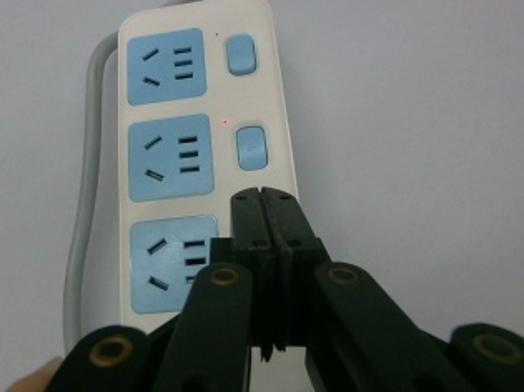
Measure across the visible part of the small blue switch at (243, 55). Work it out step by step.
Actual size ≈ 1.1 cm
Opposite edges: (228, 55), (255, 55)
Apparent size = 255 − 228 = 27 px
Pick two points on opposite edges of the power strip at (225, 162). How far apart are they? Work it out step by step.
Actual size ≈ 7.0 cm
Opposite edges: (118, 164), (291, 162)
Apparent size = √((291 − 118)² + (164 − 162)²) = 173 px
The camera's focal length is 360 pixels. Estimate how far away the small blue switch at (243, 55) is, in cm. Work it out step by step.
Distance from the camera = focal length × actual size / apparent size = 360 × 1.1 / 27 = 14.7 cm
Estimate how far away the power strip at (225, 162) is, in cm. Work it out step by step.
Distance from the camera = focal length × actual size / apparent size = 360 × 7.0 / 173 = 14.6 cm
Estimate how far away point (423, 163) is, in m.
0.16
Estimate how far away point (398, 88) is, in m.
0.17
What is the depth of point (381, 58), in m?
0.18
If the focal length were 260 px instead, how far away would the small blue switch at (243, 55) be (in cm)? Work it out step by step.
Distance from the camera = focal length × actual size / apparent size = 260 × 1.1 / 27 = 10.6 cm
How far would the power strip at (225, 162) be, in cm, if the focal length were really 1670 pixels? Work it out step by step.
Distance from the camera = focal length × actual size / apparent size = 1670 × 7.0 / 173 = 67.6 cm
